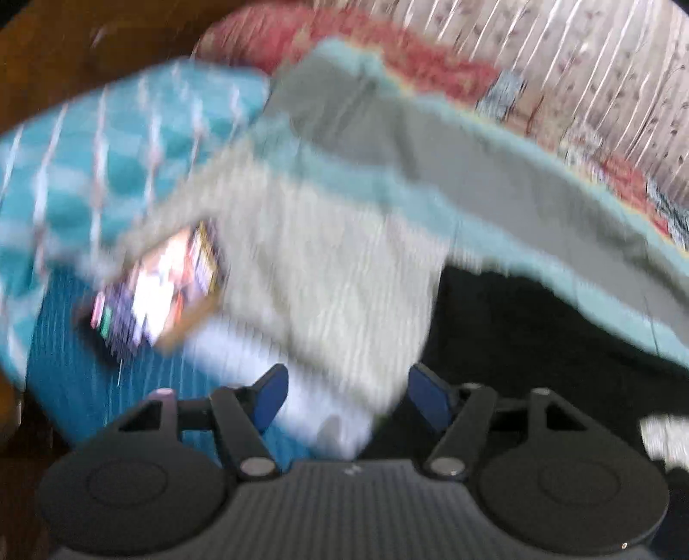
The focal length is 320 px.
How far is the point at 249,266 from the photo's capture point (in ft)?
1.101

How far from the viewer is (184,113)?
1.268ft

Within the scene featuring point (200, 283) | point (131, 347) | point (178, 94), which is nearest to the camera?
point (131, 347)

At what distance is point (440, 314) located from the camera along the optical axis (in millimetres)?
332

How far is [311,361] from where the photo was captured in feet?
0.859

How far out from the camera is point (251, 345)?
27.1 centimetres

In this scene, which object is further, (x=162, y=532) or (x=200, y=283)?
(x=200, y=283)

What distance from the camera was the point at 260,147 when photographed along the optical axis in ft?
1.567

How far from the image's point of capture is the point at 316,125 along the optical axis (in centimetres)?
53.9

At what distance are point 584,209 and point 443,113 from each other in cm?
35.8

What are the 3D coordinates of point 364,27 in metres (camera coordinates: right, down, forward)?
(0.035, -0.786, 0.698)

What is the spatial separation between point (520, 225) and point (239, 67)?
64.5 centimetres

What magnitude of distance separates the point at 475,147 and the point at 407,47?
51.1cm

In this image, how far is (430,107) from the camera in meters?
0.583

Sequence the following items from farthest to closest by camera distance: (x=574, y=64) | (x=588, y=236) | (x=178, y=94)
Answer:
1. (x=574, y=64)
2. (x=588, y=236)
3. (x=178, y=94)

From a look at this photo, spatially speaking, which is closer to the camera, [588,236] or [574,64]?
[588,236]

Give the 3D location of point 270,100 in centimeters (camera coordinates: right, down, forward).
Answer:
(-15.7, -37.3, 51.7)

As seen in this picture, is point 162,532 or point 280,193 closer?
point 162,532

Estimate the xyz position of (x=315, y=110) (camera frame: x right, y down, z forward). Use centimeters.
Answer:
(-7.1, -35.5, 54.1)

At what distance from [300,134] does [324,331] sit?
40.9cm

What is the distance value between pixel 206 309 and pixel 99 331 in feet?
0.367

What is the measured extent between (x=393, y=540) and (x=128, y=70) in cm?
82.0

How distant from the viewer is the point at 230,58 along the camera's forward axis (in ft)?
1.678
